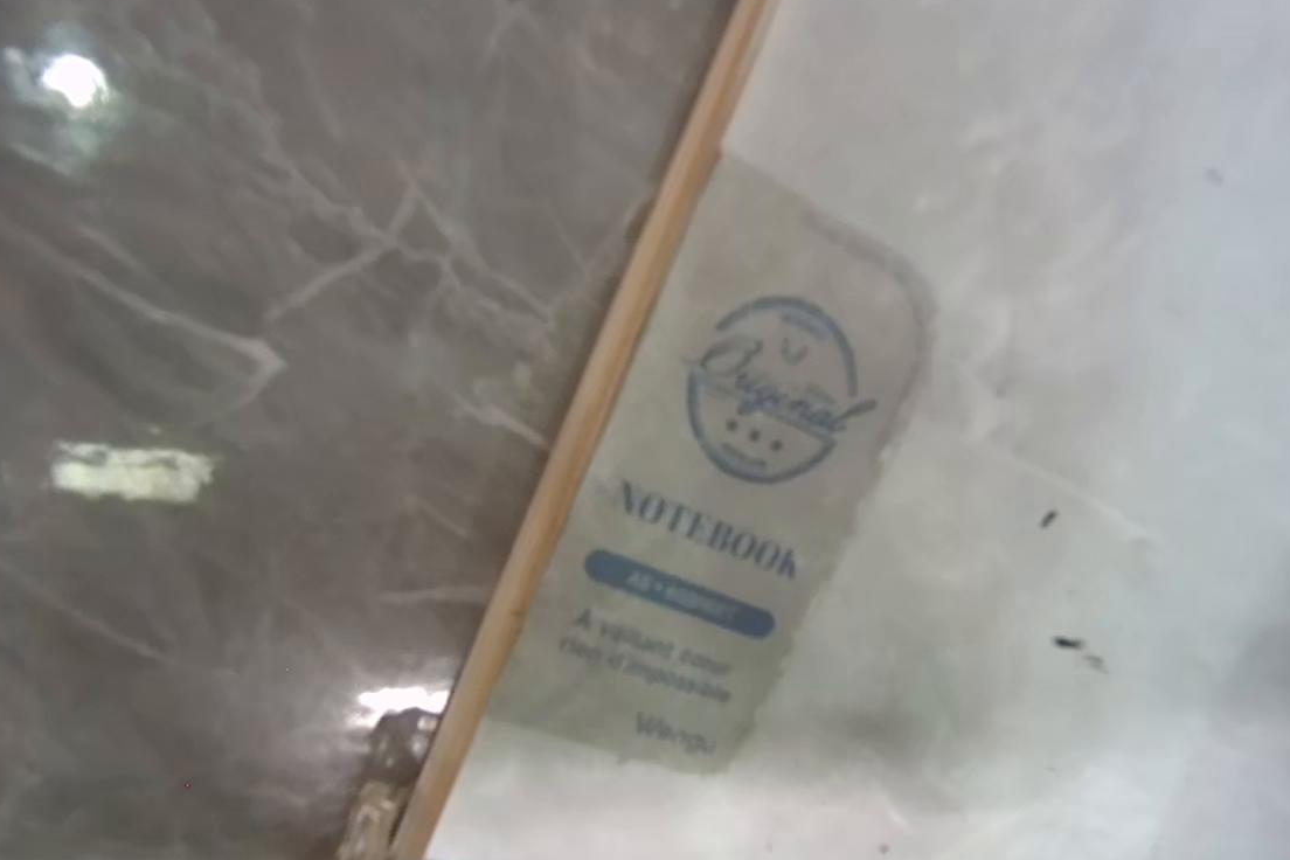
The physical width of the smaller frosted notebook near (740, 453) comes out to 34 mm.
Looking through the camera, the smaller frosted notebook near (740, 453) is about 97 mm away.
Measured along its longest side, the smaller frosted notebook near (740, 453) is about 69 mm.
